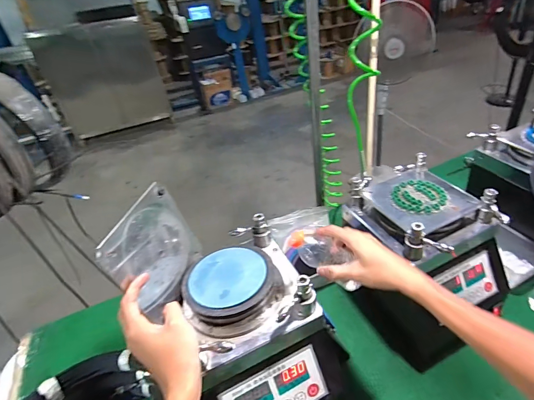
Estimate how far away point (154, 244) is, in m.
0.503
